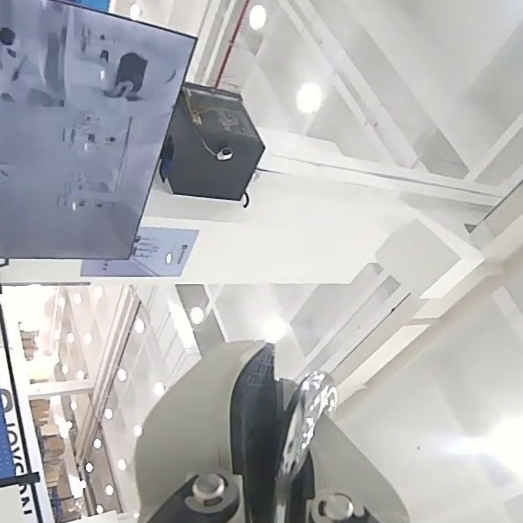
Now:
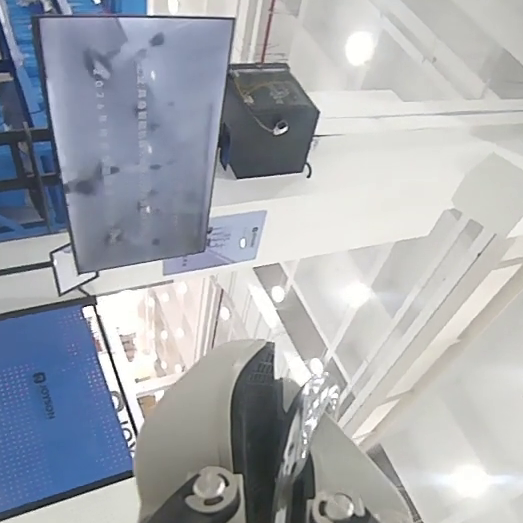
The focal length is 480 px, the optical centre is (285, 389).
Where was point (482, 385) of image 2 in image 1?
[381, 432]
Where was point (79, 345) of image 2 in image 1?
out of view
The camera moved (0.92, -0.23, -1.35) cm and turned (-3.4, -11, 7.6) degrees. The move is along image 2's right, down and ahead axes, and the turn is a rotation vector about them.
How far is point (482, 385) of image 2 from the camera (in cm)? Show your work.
In image 1: (381, 432)
Lens distortion: small
Corrected for the turn = (381, 432) rotated by (3.4, 11, -7.6) degrees = (485, 385)
Shift in x = 485 - 482 = 3 px, too small to triangulate
Depth: about 482.4 cm
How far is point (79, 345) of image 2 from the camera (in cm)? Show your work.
In image 1: out of view, so can't triangulate
Depth: about 264.8 cm
